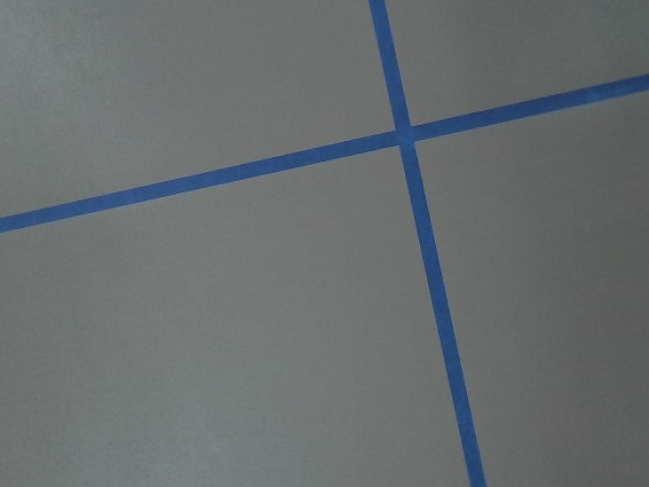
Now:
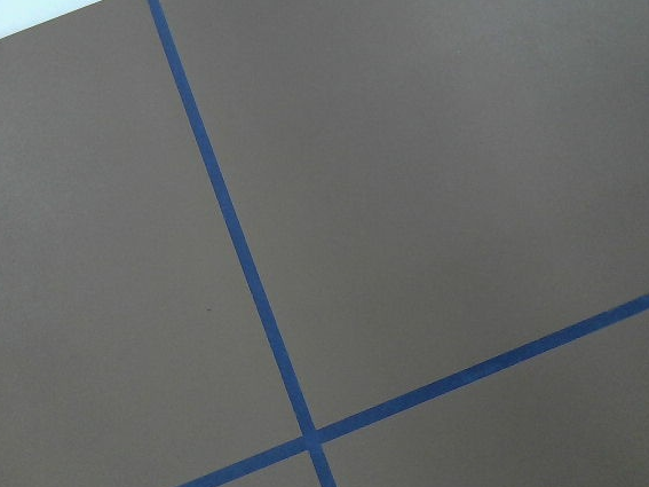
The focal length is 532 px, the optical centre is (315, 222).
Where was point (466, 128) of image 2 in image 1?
out of view
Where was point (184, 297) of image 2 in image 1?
out of view
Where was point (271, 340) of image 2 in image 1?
[377, 23]
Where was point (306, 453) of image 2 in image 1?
[396, 148]
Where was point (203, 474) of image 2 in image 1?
[282, 154]
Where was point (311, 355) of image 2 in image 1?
[420, 46]
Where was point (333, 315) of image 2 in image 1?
[453, 4]
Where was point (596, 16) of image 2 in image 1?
out of view
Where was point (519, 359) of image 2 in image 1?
out of view
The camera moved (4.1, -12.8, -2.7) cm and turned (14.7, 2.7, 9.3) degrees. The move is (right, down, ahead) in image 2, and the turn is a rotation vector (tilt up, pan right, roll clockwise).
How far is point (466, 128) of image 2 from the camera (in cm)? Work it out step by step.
Same point in image 1: out of view, so can't triangulate
Depth by eye ≈ 42.2 cm
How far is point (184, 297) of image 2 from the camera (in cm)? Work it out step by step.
Same point in image 1: out of view, so can't triangulate
Depth by eye ≈ 40.4 cm
